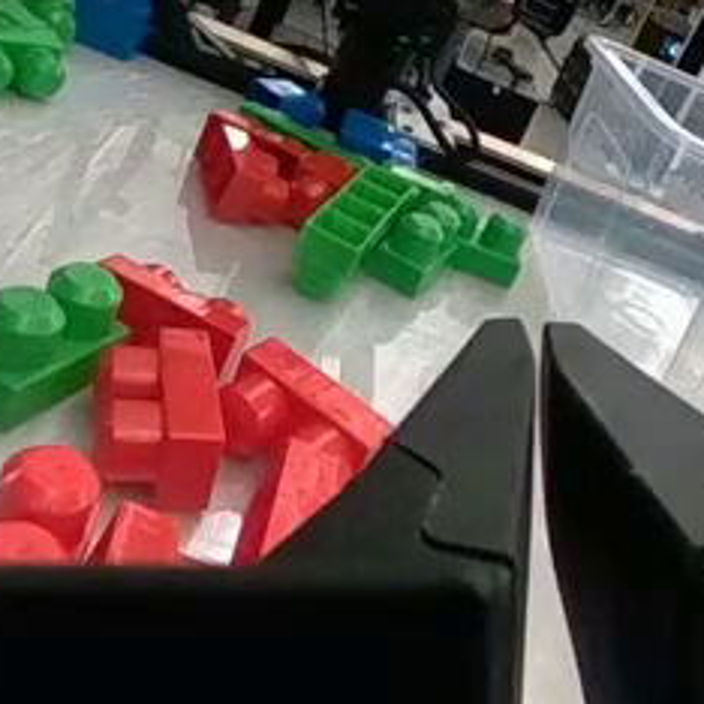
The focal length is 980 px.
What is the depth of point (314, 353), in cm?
44.6
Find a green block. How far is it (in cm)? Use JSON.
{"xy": [19, 362], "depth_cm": 32.5}
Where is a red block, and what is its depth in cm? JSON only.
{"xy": [191, 407], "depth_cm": 32.6}
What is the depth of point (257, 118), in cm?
66.2
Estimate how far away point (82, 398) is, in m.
0.353
